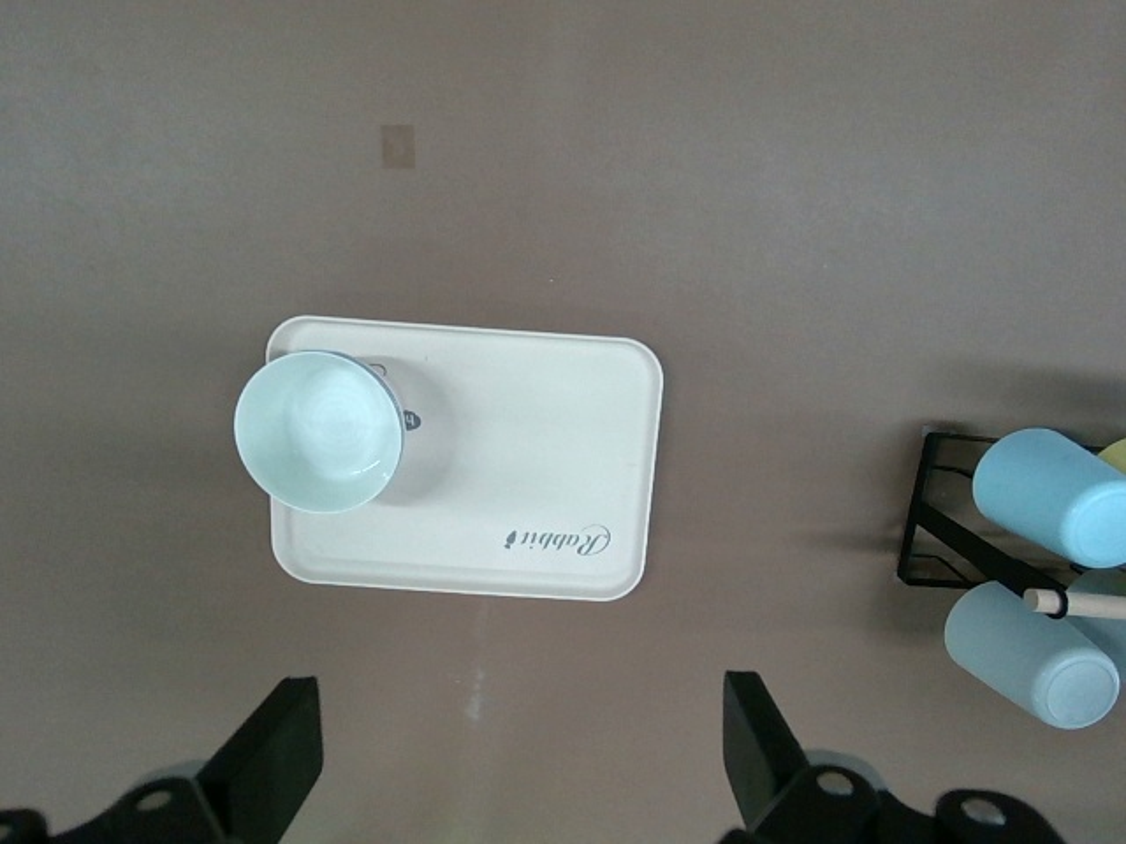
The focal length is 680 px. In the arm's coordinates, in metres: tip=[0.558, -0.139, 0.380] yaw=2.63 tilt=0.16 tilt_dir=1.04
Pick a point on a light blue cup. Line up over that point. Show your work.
Light blue cup: at (1042, 484)
Going straight down, the gripper lands at: (555, 388)
Offset right in the picture ≈ 0.311 m
Offset up in the picture ≈ -0.045 m
Picture right, in the arm's axes = (cos(yaw), sin(yaw)) = (cos(2.63), sin(2.63)) = (-0.872, 0.490)
Picture up, in the arm's axes = (-sin(yaw), cos(yaw)) = (-0.490, -0.872)
Move = offset right * picture right + offset up * picture up = 0.311 * (-0.872, 0.490) + (-0.045) * (-0.490, -0.872) = (-0.249, 0.192) m
Goal = tip + move = (0.558, -0.139) + (-0.249, 0.192) = (0.309, 0.053) m
Length of the move = sqrt((-0.249)^2 + 0.192^2) = 0.314 m
Lined up already (within 0.02 m)? 0.314 >= 0.02, so no
